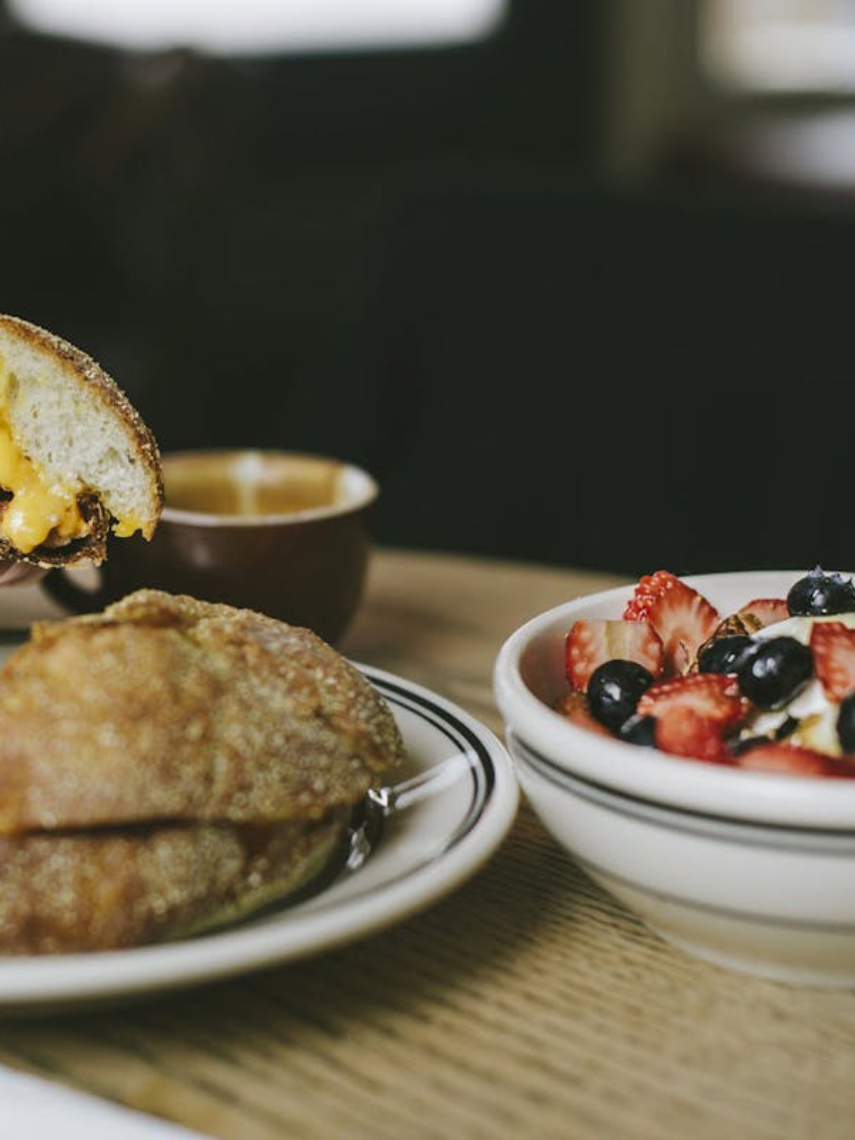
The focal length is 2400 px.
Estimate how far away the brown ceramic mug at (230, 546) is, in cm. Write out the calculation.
Opposite edges: (46, 576), (357, 614)
Actual size ≈ 5.7 cm
Apparent size = √((357 - 46)² + (614 - 576)²) = 313 px
Distance = focal length · actual size / apparent size = 2400 · 5.7 / 313 = 43.7 cm
